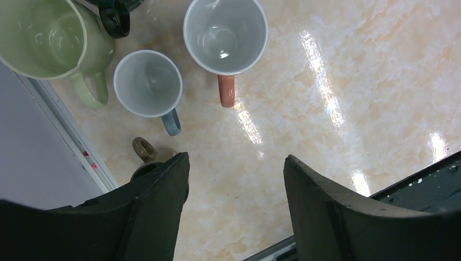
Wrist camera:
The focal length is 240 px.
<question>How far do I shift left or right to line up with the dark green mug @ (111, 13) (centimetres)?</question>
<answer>12.6 to the left</answer>
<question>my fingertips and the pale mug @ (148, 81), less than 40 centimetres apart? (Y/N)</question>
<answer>Y.</answer>
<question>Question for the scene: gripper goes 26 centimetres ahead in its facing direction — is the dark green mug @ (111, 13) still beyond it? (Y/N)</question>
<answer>N.</answer>
